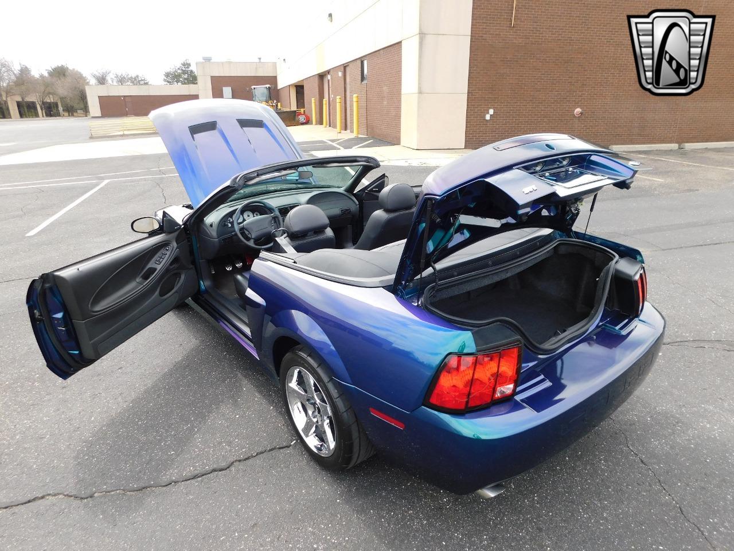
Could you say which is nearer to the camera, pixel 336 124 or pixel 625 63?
pixel 625 63

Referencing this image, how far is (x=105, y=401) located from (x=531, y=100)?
50.1ft

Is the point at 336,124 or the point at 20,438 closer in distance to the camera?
the point at 20,438

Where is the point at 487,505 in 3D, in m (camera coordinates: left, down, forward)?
(-0.56, 1.08, 2.14)

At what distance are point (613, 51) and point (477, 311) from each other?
16.0 m

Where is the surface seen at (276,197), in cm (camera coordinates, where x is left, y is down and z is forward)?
(76, -65, 382)

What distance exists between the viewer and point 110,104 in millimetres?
57250

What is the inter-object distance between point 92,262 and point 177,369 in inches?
40.8

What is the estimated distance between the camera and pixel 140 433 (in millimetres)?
2684

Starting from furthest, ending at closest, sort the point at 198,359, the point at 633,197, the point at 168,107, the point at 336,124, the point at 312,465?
the point at 336,124, the point at 633,197, the point at 168,107, the point at 198,359, the point at 312,465

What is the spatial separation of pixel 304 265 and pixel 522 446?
131 centimetres

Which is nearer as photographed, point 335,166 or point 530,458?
point 530,458

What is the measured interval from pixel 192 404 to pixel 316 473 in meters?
1.04

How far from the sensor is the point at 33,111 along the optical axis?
7875 centimetres

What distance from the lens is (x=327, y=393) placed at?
6.91 feet

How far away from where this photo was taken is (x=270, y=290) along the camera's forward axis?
2.46 m

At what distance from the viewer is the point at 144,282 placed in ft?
9.73

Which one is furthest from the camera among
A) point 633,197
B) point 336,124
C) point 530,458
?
point 336,124

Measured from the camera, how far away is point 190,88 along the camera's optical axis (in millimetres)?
55500

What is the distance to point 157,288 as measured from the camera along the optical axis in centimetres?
307

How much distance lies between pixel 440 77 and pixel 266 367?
535 inches

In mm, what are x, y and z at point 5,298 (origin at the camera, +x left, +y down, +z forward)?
(3647, 234, 4621)

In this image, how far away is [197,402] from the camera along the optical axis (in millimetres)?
2947
